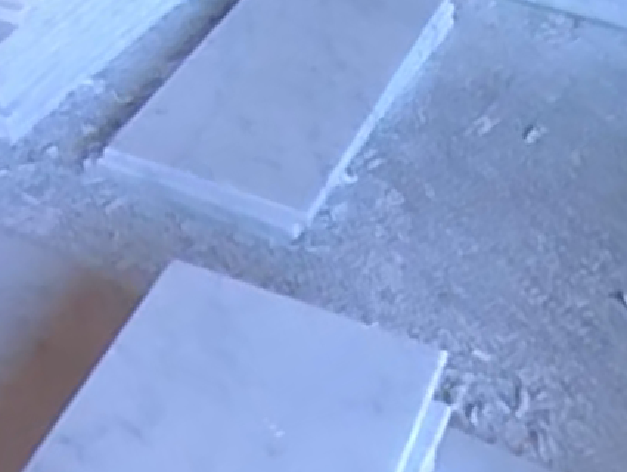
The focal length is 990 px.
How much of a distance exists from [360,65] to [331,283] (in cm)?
19.1

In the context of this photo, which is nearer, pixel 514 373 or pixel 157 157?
pixel 514 373

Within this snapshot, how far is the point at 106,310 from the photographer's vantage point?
0.582m

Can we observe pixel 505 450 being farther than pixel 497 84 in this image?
No

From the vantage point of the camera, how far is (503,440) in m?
0.549

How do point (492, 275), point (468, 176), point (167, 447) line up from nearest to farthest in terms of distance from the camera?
1. point (167, 447)
2. point (492, 275)
3. point (468, 176)

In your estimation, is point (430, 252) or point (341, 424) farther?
point (430, 252)

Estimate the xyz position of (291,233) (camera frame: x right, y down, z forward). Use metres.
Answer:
(-0.014, -0.001, 0.640)

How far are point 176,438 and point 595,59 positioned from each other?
52.8cm

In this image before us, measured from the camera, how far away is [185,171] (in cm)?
67.1

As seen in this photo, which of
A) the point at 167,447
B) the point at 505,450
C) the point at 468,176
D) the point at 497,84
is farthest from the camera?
the point at 497,84

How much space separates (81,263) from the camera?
24.60 inches

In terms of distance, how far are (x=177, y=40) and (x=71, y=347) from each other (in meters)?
0.370

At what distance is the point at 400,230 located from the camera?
667 millimetres

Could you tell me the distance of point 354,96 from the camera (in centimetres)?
71.3

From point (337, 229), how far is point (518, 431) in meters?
0.182

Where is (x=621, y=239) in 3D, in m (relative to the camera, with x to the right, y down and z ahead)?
(0.205, 0.002, 0.671)

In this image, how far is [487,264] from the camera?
647 mm

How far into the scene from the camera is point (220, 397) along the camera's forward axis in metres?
0.468

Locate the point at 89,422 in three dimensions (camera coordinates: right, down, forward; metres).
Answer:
(-0.103, 0.086, 0.451)

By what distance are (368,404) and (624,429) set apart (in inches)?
6.88

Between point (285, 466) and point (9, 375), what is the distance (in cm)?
19.6

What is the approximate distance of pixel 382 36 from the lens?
2.523ft
